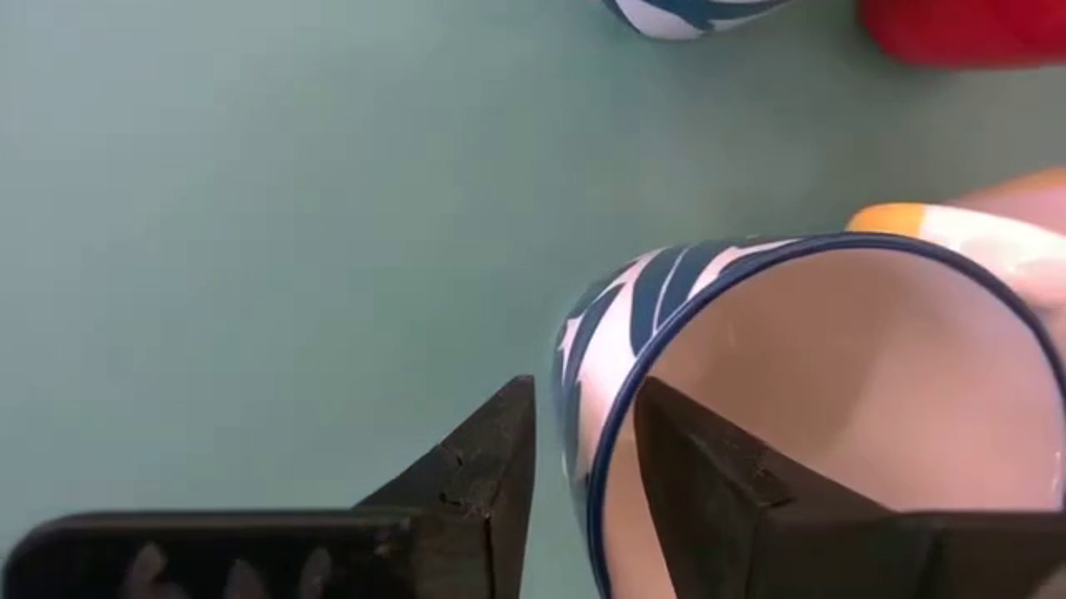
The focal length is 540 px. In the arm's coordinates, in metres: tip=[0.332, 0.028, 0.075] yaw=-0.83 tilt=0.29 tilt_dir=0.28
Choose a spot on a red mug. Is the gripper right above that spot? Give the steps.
Red mug: at (953, 34)
Where the gripper would land: (536, 338)
Offset right in the image ~ 0.116 m
Offset up in the image ~ 0.092 m
Image right, in the arm's axes = (cos(yaw), sin(yaw)) = (cos(-0.83), sin(-0.83)) = (0.675, -0.738)
Image up, in the arm's axes = (-sin(yaw), cos(yaw)) = (0.738, 0.675)
Move = offset right * image right + offset up * image up = 0.116 * (0.675, -0.738) + 0.092 * (0.738, 0.675) = (0.146, -0.024) m
New position = tip + move = (0.332, 0.028) + (0.146, -0.024) = (0.478, 0.004) m
Distance to move = sqrt(0.146**2 + (-0.024)**2) = 0.148 m
Lined up (within 0.02 m)? 0.148 >= 0.02, so no
